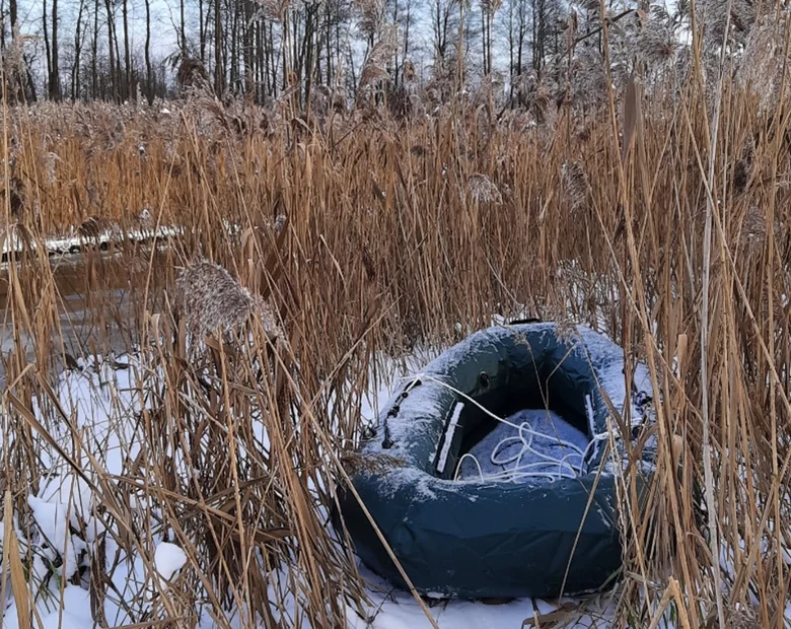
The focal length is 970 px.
Give me the depth of pixel (276, 3).
Answer:
Pixel (276, 3) has a depth from the camera of 3.74 m.
Estimate how far from the lens the inflatable boat at (514, 487) is.
Answer:
As far as I can tell, the inflatable boat at (514, 487) is 3.79 m from the camera.
How far does pixel (401, 476) lie from the point of view of this shot?
Answer:
The depth of pixel (401, 476) is 3.85 m.
What depth would a depth sensor at the camera report for pixel (585, 504)?
Answer:
The distance from the camera to pixel (585, 504) is 3.70 m.
Is pixel (744, 180) out past 2 m from the camera? Write 1 for yes and 0 for no.
Answer:
1
Compute the norm of the vector from pixel (585, 504) to the inflatable boat at (514, 487).
Answer:
Measured in 3D, the distance from pixel (585, 504) to the inflatable boat at (514, 487) is 0.28 m.
